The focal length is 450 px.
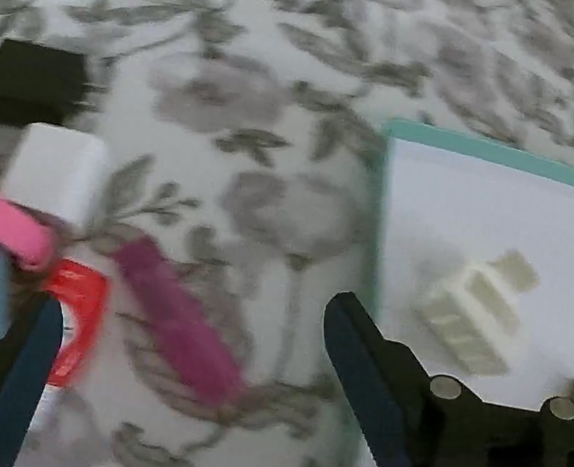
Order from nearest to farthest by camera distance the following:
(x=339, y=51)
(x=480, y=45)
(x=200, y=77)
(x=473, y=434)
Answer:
1. (x=473, y=434)
2. (x=200, y=77)
3. (x=339, y=51)
4. (x=480, y=45)

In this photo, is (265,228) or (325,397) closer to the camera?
(325,397)

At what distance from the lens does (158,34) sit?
0.235 metres

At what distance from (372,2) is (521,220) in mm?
171

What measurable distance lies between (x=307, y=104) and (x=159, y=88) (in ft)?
0.268

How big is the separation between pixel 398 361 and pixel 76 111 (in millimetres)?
194

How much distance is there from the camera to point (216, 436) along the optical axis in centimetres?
17.3

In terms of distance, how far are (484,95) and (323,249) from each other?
0.539ft

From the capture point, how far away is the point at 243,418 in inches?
6.99

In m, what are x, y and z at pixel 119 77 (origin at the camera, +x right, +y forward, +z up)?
(-0.090, 0.221, 0.085)

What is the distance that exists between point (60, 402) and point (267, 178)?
14.2 cm

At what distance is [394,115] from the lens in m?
0.248

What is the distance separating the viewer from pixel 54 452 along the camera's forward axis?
154 mm

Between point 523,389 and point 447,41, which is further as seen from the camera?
point 447,41

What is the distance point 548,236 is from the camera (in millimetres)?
239

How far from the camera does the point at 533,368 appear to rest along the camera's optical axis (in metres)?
0.209

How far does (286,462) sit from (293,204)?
120 mm

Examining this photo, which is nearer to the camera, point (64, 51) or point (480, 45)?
point (64, 51)

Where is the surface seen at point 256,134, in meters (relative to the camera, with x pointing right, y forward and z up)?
(-0.015, 0.225, 0.051)

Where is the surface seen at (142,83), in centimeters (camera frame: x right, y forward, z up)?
(-7.7, 22.2, 8.1)

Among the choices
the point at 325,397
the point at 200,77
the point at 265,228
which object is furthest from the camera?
the point at 200,77

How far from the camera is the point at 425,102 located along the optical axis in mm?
257

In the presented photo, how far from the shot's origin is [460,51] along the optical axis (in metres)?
0.276
